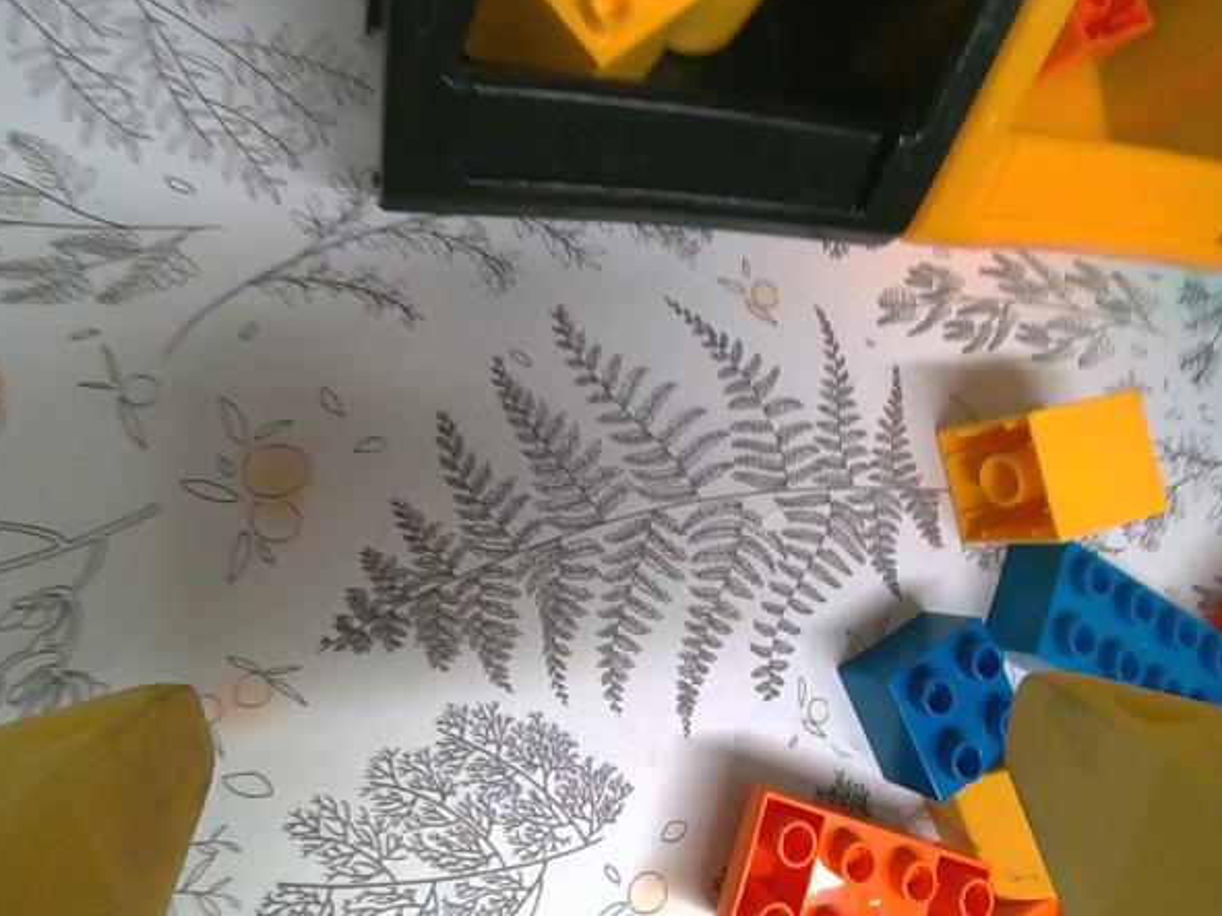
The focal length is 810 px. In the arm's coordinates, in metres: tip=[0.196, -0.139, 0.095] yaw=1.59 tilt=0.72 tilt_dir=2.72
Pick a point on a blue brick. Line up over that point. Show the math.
Blue brick: at (1113, 627)
Going straight down, the gripper lands at: (467, 652)
Offset right in the picture ~ 0.163 m
Offset up in the picture ~ 0.000 m
Picture right, in the arm's axes = (cos(yaw), sin(yaw)) = (cos(1.59), sin(1.59)) = (-0.019, 1.000)
Picture up, in the arm's axes = (-sin(yaw), cos(yaw)) = (-1.000, -0.019)
Move = offset right * picture right + offset up * picture up = 0.163 * (-0.019, 1.000) + 0.000 * (-1.000, -0.019) = (-0.003, 0.163) m
New position = tip + move = (0.196, -0.139) + (-0.003, 0.163) = (0.193, 0.024) m
Distance to move = sqrt((-0.003)**2 + 0.163**2) = 0.163 m
Lined up to begin with (within 0.02 m)? 0.163 >= 0.02, so no
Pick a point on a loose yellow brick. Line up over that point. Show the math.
Loose yellow brick: at (1053, 466)
Going straight down, the gripper lands at: (467, 652)
Offset right in the picture ~ 0.134 m
Offset up in the picture ~ 0.038 m
Picture right, in the arm's axes = (cos(yaw), sin(yaw)) = (cos(1.59), sin(1.59)) = (-0.019, 1.000)
Picture up, in the arm's axes = (-sin(yaw), cos(yaw)) = (-1.000, -0.019)
Move = offset right * picture right + offset up * picture up = 0.134 * (-0.019, 1.000) + 0.038 * (-1.000, -0.019) = (-0.041, 0.133) m
New position = tip + move = (0.196, -0.139) + (-0.041, 0.133) = (0.155, -0.006) m
Distance to move = sqrt((-0.041)**2 + 0.133**2) = 0.139 m
Lined up to begin with (within 0.02 m)? 0.139 >= 0.02, so no
